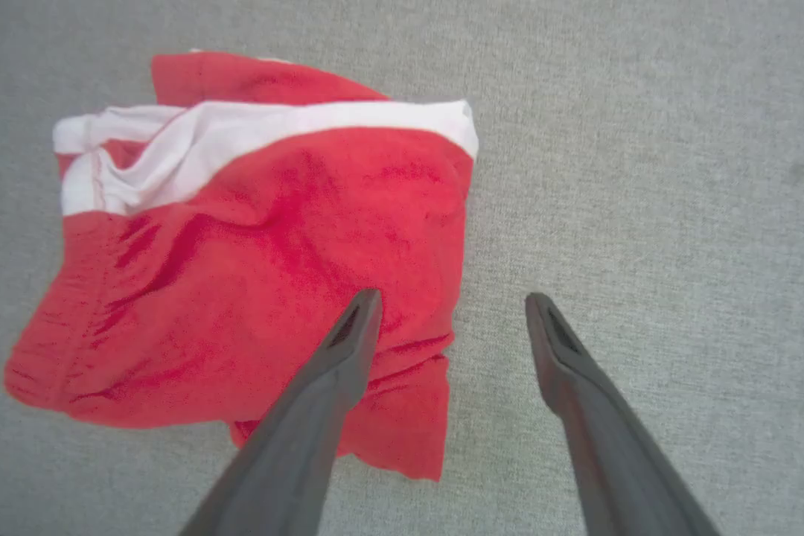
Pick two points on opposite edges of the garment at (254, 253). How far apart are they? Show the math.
Real size ~ 16.2 cm
Edges: (63, 221), (459, 289)
Size in pixels = sqrt((459 - 63)**2 + (289 - 221)**2) = 402 px
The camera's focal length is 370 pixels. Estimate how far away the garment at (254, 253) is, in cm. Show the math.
Depth = focal length * real size / size in pixels = 370 * 16.2 / 402 = 14.9 cm
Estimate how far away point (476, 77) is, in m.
0.168
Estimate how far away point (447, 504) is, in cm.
14.7
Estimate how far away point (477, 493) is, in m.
0.146
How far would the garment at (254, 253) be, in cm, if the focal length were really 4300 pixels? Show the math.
Depth = focal length * real size / size in pixels = 4300 * 16.2 / 402 = 173.3 cm
